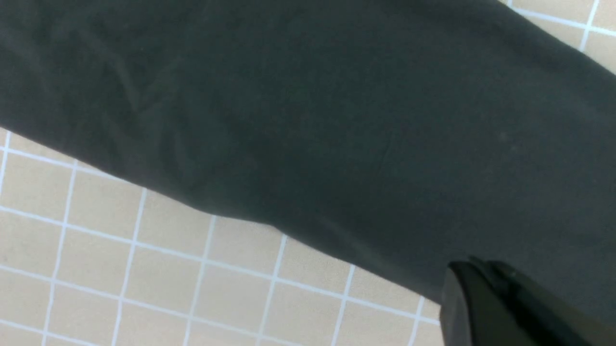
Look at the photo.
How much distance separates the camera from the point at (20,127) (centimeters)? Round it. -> 29 cm
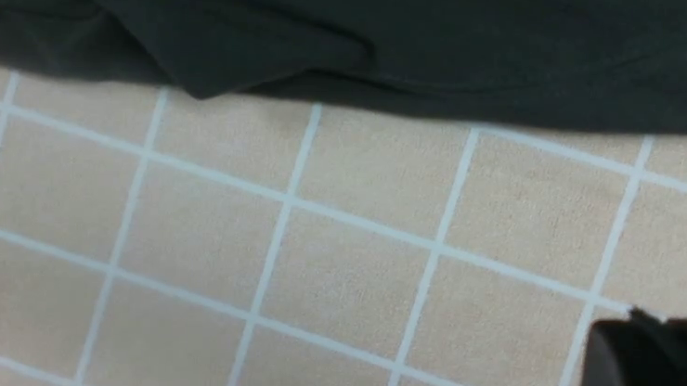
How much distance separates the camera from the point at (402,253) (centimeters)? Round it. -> 25 cm
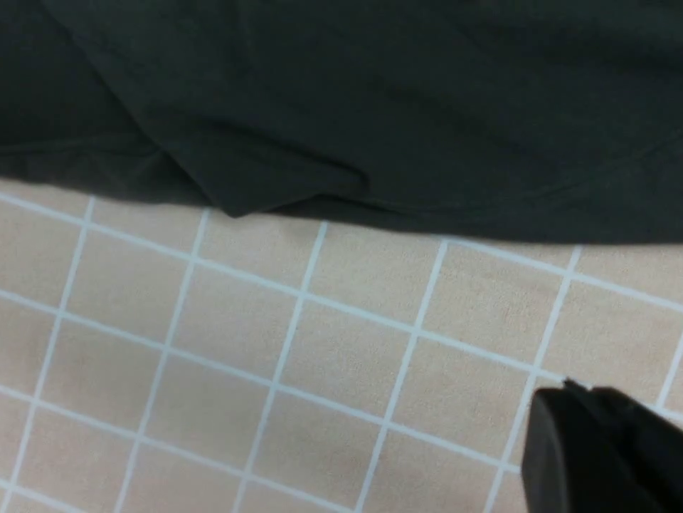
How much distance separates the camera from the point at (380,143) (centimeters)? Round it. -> 24 cm
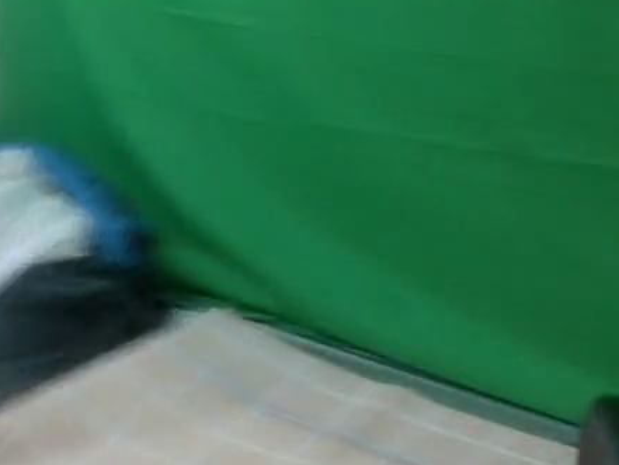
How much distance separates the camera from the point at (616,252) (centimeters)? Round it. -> 77 cm
